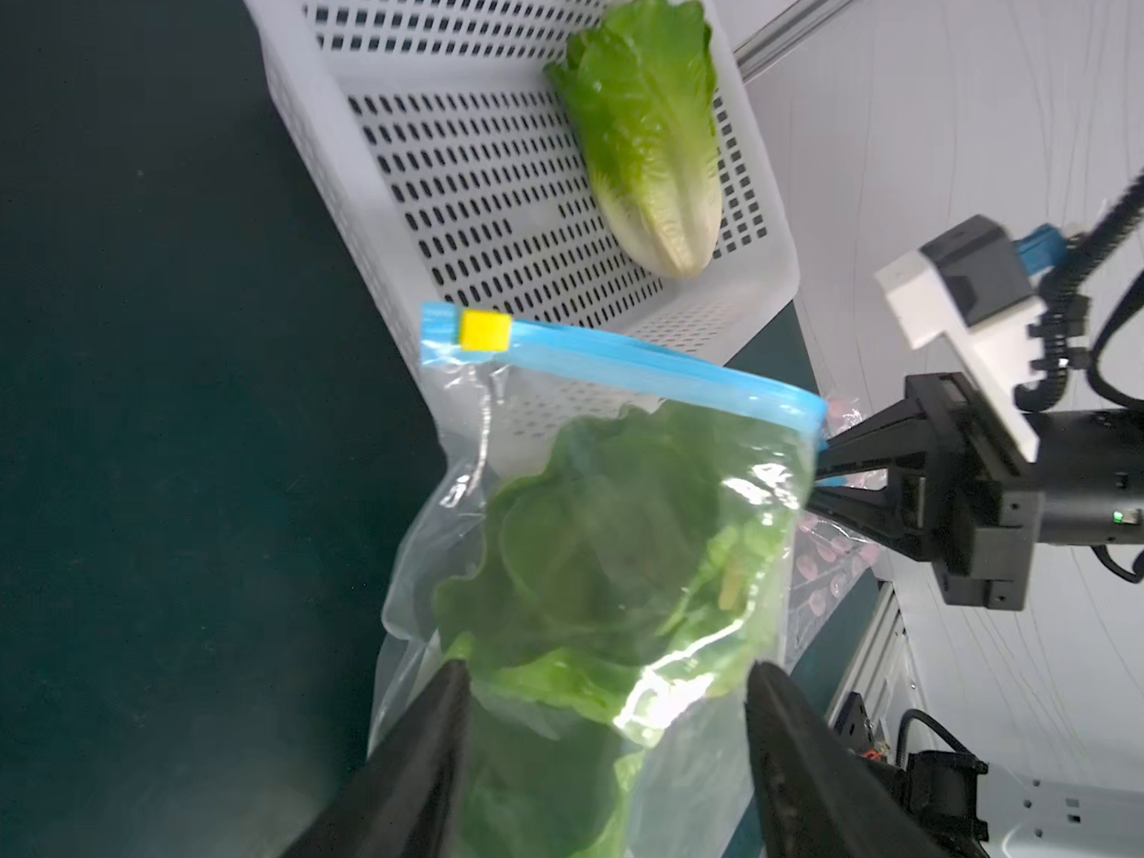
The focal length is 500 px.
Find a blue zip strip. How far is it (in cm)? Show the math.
Pixel: (552, 346)
Endpoints: (421, 331), (825, 406)
Apparent size = √((825 - 421)² + (406 - 331)²) = 411 px
Real size ≈ 11.8 cm
Depth = focal length · real size / apparent size = 500 · 11.8 / 411 = 14.4 cm
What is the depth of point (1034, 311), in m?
0.197
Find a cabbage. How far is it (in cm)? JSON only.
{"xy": [636, 78], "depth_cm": 32.0}
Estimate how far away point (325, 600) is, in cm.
23.2
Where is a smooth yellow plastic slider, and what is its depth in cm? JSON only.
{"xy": [482, 324], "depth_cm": 12.7}
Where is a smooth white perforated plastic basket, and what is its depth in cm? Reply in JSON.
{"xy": [414, 96], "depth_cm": 30.1}
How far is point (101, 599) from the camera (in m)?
0.183
